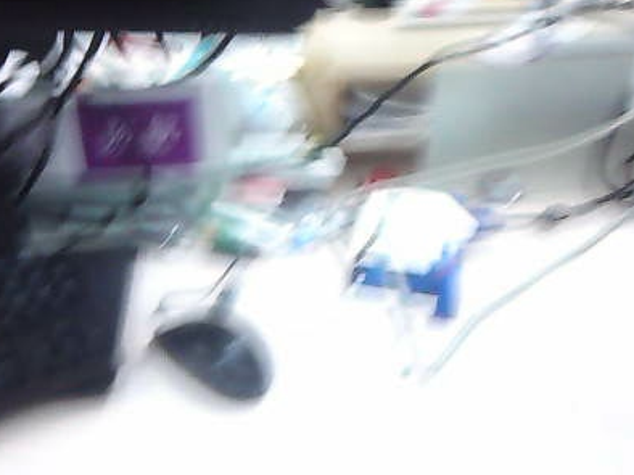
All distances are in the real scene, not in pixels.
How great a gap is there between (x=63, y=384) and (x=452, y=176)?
0.457 meters

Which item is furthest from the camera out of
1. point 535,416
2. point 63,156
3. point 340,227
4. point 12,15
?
point 340,227

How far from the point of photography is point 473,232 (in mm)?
699

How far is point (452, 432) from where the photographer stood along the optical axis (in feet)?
1.713

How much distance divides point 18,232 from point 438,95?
417 millimetres

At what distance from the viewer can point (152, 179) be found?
695 mm

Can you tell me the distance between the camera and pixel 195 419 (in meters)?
0.526

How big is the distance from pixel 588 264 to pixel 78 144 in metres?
0.489

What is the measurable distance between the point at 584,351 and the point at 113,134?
0.446 metres

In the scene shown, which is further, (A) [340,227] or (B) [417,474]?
(A) [340,227]

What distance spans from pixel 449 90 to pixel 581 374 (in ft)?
1.007

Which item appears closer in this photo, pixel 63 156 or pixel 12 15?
pixel 12 15

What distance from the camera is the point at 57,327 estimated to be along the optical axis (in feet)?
1.772

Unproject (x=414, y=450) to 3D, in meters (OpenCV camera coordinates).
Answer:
(0.067, 0.147, 0.508)

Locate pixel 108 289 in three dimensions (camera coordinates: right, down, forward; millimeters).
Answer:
(-181, 45, 629)

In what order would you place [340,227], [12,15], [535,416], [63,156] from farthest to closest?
1. [340,227]
2. [63,156]
3. [535,416]
4. [12,15]

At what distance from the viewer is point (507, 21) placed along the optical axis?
796 millimetres

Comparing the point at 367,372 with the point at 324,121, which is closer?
the point at 367,372

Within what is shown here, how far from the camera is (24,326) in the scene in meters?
0.537

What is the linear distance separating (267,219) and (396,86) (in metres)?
0.197

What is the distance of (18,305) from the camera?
553mm

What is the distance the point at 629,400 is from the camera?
1.817 feet

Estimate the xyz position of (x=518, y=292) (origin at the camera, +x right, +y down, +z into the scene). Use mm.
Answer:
(182, 49, 664)
